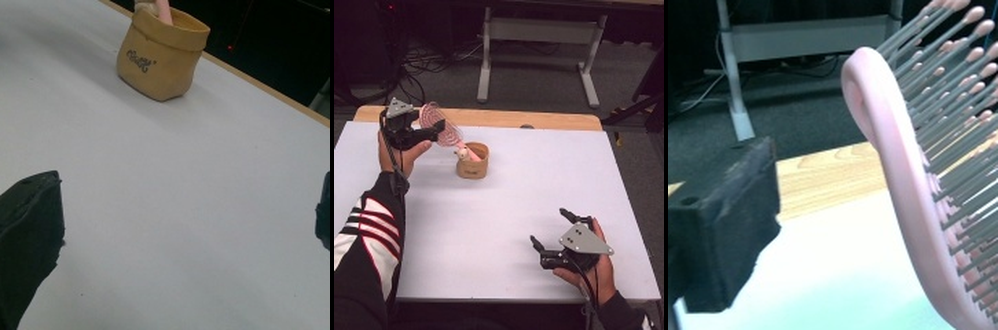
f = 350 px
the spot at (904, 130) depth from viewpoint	0.060m
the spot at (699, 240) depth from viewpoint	0.072m
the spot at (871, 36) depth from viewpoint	1.699m
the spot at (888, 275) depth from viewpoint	0.247m
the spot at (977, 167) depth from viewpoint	0.065m
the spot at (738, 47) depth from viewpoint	1.527m
